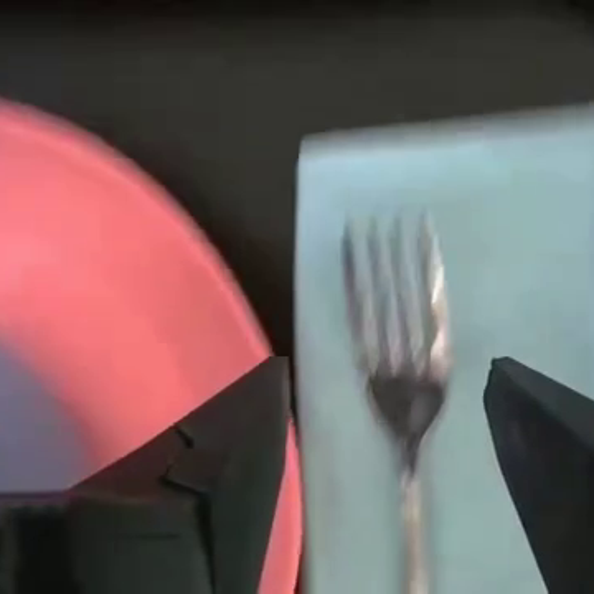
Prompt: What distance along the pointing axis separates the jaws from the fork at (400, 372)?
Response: Roughly 5.4 cm.

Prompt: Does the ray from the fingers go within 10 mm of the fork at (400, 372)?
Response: No.

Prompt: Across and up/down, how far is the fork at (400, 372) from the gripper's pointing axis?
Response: Right 0.5 cm; down 2.6 cm.

